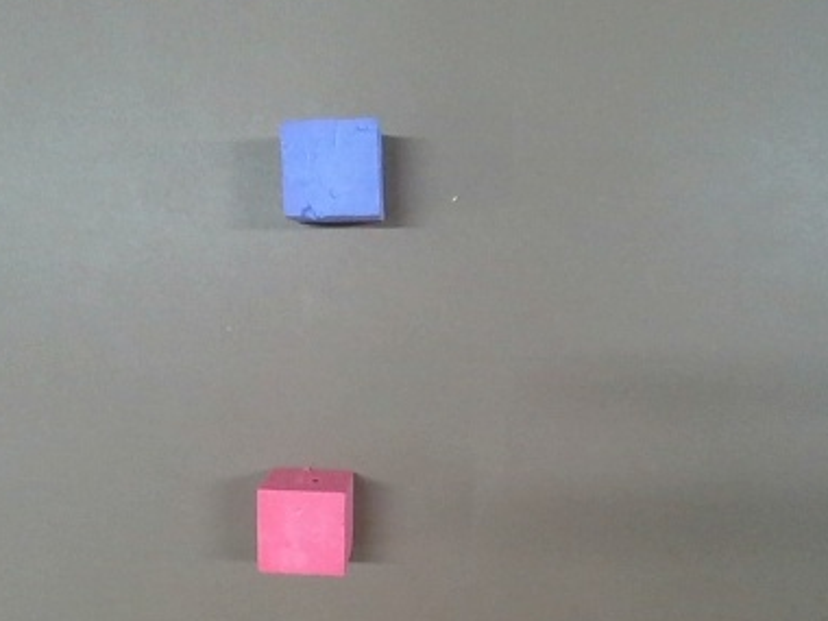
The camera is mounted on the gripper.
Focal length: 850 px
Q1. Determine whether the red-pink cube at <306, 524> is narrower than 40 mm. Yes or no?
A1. No

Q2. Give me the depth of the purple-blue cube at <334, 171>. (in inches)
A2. 20.8

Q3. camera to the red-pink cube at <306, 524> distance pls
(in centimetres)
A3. 57.0

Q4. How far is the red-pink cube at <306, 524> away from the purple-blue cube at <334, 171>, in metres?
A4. 0.231

